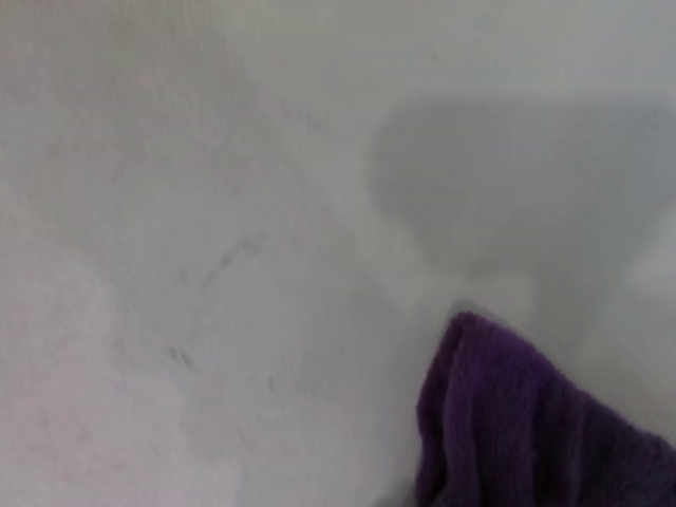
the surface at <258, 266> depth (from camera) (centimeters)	17.6
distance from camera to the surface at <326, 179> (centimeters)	18.1
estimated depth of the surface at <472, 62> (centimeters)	19.4
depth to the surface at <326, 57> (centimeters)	18.1
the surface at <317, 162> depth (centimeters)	18.0
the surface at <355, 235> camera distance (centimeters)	18.3
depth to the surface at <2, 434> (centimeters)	16.0
